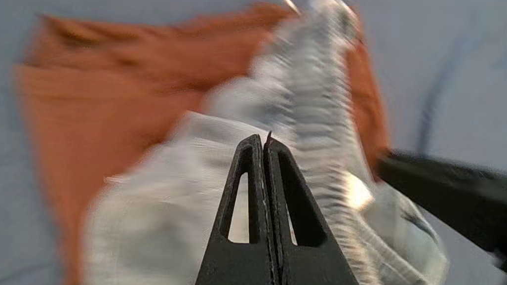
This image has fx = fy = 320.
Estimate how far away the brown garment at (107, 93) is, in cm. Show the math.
Real size ≈ 12.4 cm
Edge pixels: (37, 38), (164, 138)
Size in the image = sqrt((164 - 37)^2 + (138 - 38)^2) = 162 px
Distance from the camera = focal length * real size / size in the image = 320 * 12.4 / 162 = 24.5 cm
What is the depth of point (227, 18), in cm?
29.9
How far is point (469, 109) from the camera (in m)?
0.399
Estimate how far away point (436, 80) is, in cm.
38.7
